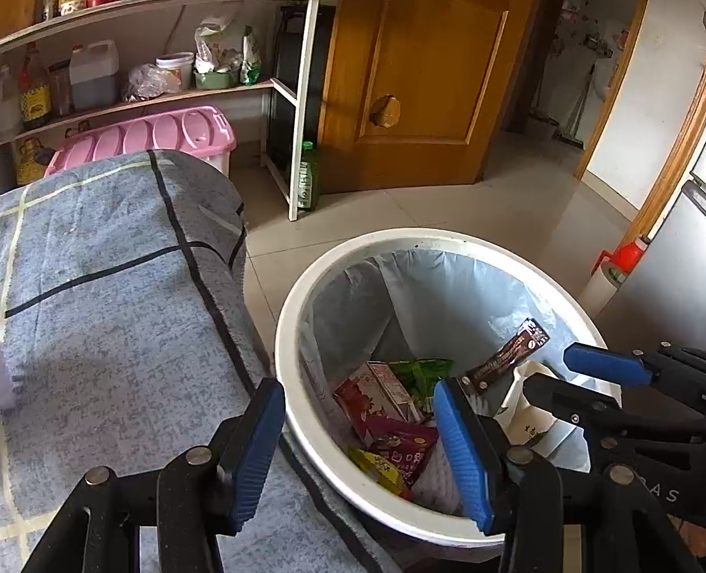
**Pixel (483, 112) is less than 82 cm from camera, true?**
no

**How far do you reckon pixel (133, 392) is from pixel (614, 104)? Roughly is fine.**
It comes to 258 cm.

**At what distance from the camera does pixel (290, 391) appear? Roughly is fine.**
17 cm or so.

